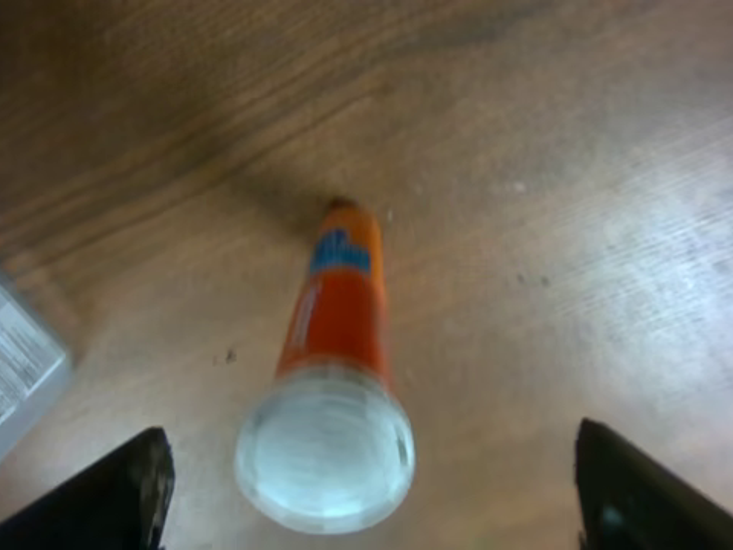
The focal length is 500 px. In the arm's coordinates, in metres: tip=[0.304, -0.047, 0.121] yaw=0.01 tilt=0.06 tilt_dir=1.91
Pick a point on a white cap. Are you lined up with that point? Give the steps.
White cap: pixel (322, 465)
Going straight down, the gripper lands at: (353, 455)
Offset right in the picture: about -0.005 m
Offset up in the picture: about 0.001 m
Picture right, in the arm's axes = (cos(yaw), sin(yaw)) = (cos(0.01), sin(0.01)) = (1.000, 0.010)
Picture up, in the arm's axes = (-sin(yaw), cos(yaw)) = (-0.010, 1.000)
Move = offset right * picture right + offset up * picture up = -0.005 * (1.000, 0.010) + 0.001 * (-0.010, 1.000) = (-0.005, 0.001) m
Goal = tip + move = (0.304, -0.047) + (-0.005, 0.001) = (0.299, -0.046) m
Distance to move = sqrt((-0.005)^2 + 0.001^2) = 0.005 m
Lined up (within 0.02 m)? 0.005 < 0.02, so yes
